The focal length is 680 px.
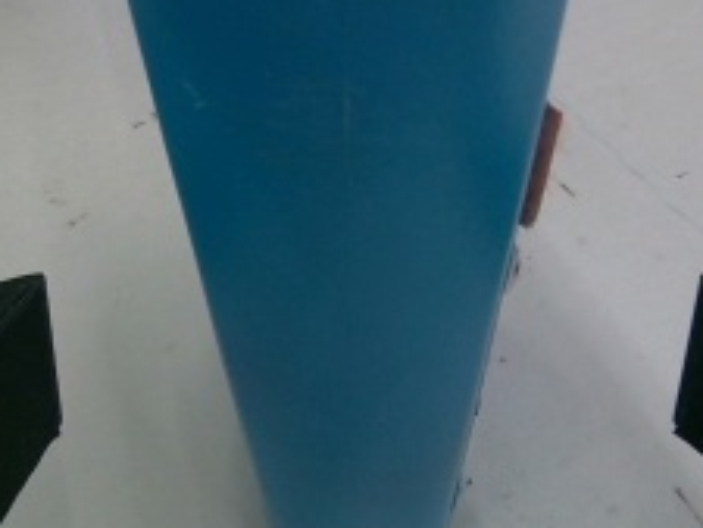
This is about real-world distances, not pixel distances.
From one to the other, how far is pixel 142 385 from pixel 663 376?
139mm

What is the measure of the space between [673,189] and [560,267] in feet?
0.18

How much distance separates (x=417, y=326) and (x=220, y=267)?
0.081 ft

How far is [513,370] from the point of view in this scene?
186mm

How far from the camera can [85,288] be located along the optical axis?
20.5 centimetres

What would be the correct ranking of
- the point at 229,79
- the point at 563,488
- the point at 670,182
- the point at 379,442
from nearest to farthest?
the point at 229,79
the point at 379,442
the point at 563,488
the point at 670,182

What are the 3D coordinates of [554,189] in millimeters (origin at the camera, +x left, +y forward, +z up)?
(-67, 230, 25)

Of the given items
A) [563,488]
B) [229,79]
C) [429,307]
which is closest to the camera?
[229,79]

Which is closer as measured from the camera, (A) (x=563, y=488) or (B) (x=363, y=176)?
(B) (x=363, y=176)

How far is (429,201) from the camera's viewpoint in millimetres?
69

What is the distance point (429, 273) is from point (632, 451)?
0.391 ft

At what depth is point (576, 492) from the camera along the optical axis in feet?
0.54

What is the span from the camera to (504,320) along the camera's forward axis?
19.7 centimetres

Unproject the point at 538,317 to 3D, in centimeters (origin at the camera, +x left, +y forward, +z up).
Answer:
(-5.3, 19.7, -1.5)

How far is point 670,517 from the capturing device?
160 millimetres

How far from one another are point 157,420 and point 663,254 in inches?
6.11

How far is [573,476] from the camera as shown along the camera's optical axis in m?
0.17

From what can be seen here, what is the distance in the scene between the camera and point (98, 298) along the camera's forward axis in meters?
0.20

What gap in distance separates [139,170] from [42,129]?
0.164 ft

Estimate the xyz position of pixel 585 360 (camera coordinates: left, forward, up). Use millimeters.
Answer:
(-62, 187, -26)

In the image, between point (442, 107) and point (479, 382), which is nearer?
point (442, 107)

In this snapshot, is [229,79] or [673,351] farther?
[673,351]

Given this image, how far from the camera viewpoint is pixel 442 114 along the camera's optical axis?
0.06 metres
